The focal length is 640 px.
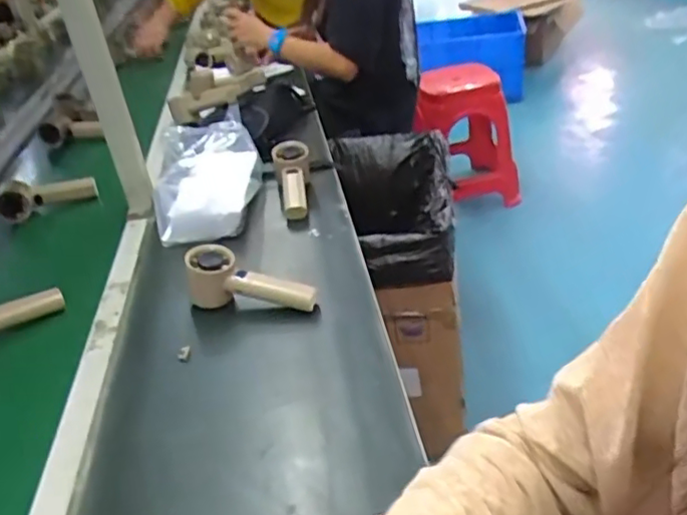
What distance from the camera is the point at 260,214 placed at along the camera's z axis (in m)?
0.92

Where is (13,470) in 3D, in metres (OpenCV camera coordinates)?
(-0.418, 0.270, 0.797)

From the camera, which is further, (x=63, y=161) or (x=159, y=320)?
(x=63, y=161)

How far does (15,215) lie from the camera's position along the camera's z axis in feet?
3.27

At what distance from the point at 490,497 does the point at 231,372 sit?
368 millimetres

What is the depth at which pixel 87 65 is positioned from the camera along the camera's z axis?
32.86 inches

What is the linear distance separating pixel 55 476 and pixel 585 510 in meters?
0.43

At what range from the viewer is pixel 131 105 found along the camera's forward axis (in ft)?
5.67

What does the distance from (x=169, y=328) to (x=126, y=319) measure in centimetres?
4.9

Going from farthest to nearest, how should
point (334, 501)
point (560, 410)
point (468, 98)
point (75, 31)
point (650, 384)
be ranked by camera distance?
point (468, 98)
point (75, 31)
point (334, 501)
point (560, 410)
point (650, 384)

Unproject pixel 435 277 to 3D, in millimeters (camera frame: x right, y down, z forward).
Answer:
(169, 36, 1172)

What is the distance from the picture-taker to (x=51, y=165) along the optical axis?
1.21 m

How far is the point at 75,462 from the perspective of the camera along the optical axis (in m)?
0.57

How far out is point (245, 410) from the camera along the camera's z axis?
61.2 cm

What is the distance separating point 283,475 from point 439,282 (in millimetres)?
692

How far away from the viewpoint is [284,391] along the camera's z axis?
0.63 m

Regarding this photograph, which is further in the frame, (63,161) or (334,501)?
(63,161)

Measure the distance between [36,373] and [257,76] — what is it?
89.0 cm

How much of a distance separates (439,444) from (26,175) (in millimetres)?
984

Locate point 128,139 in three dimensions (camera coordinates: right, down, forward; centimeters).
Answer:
(-31.6, -17.3, 92.9)

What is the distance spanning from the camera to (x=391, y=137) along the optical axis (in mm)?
1485

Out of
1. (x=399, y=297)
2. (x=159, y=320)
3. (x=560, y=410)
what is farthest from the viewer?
(x=399, y=297)

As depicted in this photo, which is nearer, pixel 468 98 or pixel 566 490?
pixel 566 490
